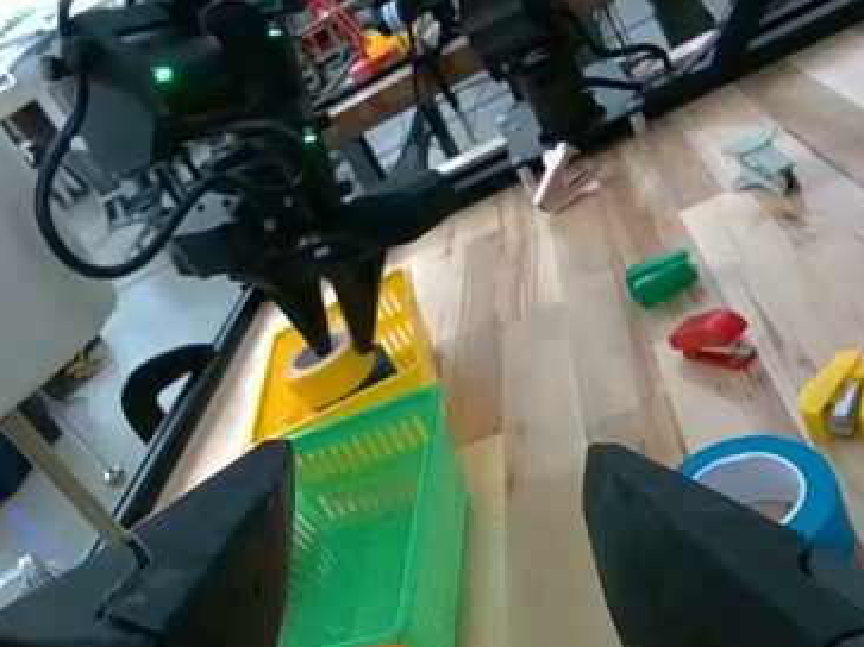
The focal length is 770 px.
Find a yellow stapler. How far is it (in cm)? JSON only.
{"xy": [843, 393], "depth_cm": 30.4}
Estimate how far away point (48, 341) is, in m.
0.311
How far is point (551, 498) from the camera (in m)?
0.362
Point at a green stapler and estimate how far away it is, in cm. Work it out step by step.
Position in the image: (662, 279)
Edges: (630, 289), (695, 266)
Apparent span = √((695 − 630)² + (289 − 266)²) = 69 px
Real span ≈ 3.9 cm
Depth = focal length × real span / apparent span = 770 × 3.9 / 69 = 43.5 cm
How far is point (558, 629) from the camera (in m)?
0.301
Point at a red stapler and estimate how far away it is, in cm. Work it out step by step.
Position in the image: (712, 343)
Edges: (670, 337), (743, 337)
Apparent span = 743 − 670 = 73 px
Real span ≈ 3.5 cm
Depth = focal length × real span / apparent span = 770 × 3.5 / 73 = 36.9 cm
